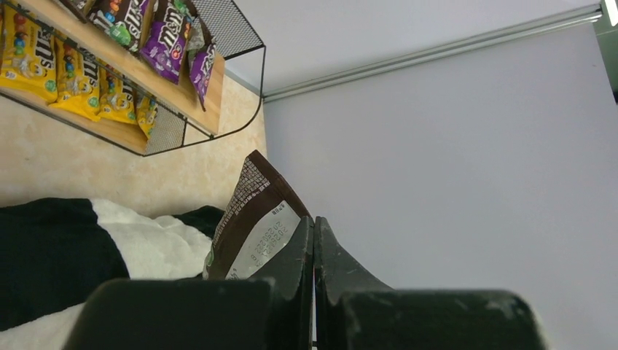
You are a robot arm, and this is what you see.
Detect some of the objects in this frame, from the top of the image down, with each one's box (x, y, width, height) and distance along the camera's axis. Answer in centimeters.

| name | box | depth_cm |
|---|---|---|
| purple candy bag | [141, 0, 56, 84] | 39.4 |
| wooden shelf rack | [0, 0, 265, 156] | 43.5 |
| yellow candy bag | [0, 5, 58, 98] | 38.1 |
| purple candy bag | [189, 20, 27, 91] | 43.9 |
| yellow candy bag | [50, 39, 51, 82] | 43.4 |
| yellow candy bag | [98, 68, 40, 57] | 48.3 |
| yellow candy bag | [137, 96, 20, 43] | 52.4 |
| black and white cloth | [0, 198, 223, 152] | 31.8 |

